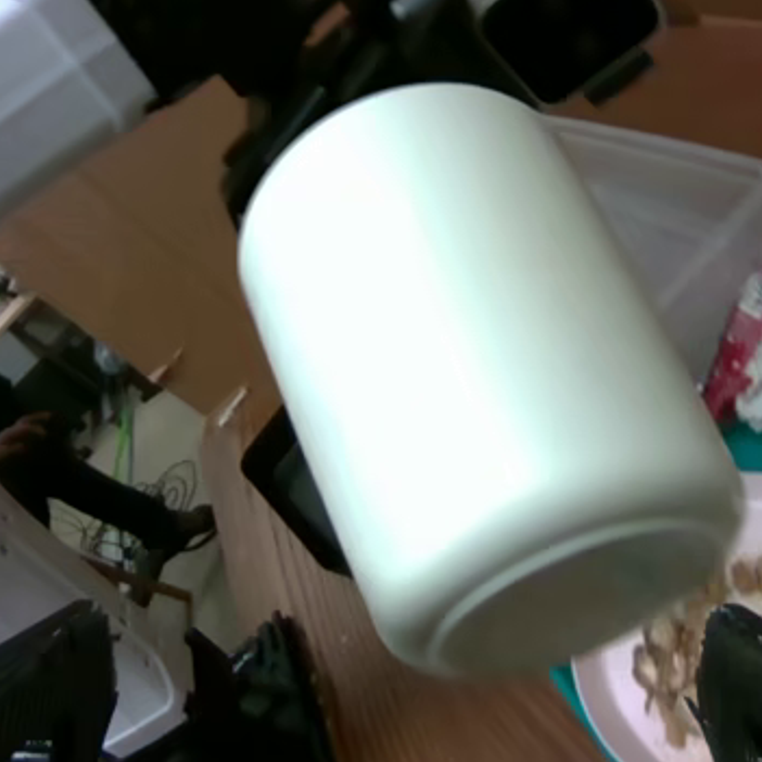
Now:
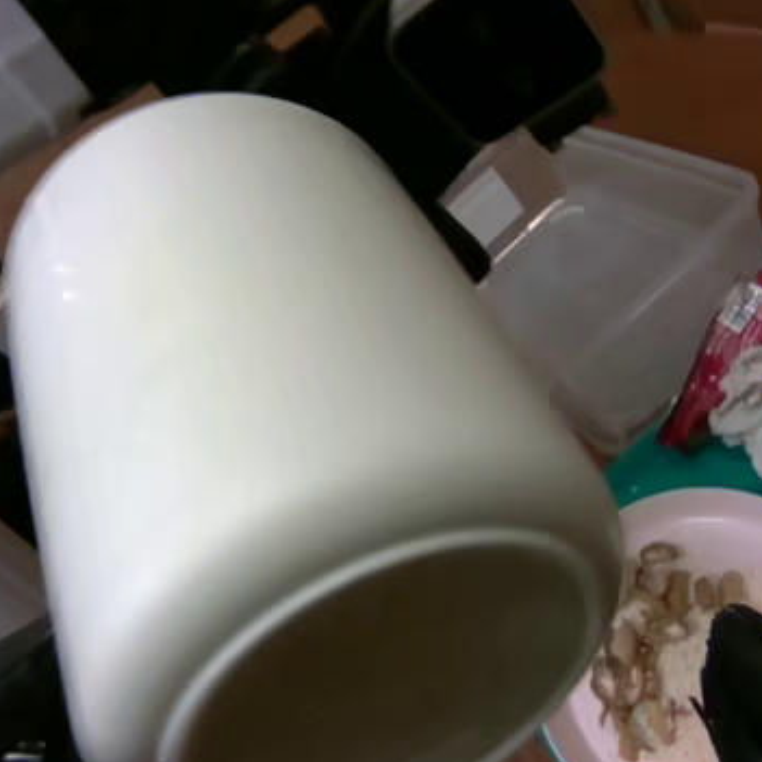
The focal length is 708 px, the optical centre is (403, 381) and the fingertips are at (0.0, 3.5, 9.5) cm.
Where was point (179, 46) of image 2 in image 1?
[234, 42]
